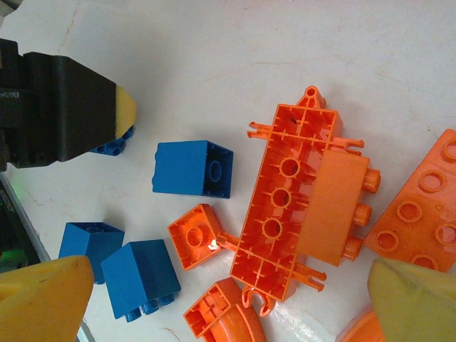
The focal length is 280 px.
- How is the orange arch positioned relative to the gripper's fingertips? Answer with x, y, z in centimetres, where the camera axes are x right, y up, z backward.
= [-0.4, -4.6, -5.9]
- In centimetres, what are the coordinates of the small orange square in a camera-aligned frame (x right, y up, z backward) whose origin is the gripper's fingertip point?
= [-2.1, -0.8, -8.7]
